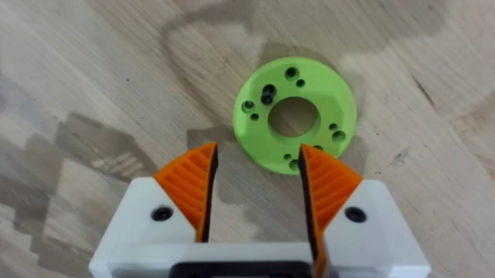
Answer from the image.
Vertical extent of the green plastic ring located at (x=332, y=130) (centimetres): 2.1
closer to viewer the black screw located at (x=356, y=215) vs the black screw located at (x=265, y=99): black screw located at (x=356, y=215)
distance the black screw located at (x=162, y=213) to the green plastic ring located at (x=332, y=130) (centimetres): 14.5
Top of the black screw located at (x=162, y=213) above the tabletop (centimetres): 14.1
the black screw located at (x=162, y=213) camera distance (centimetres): 9.5
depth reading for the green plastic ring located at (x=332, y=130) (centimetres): 20.6
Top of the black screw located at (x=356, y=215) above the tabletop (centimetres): 13.9
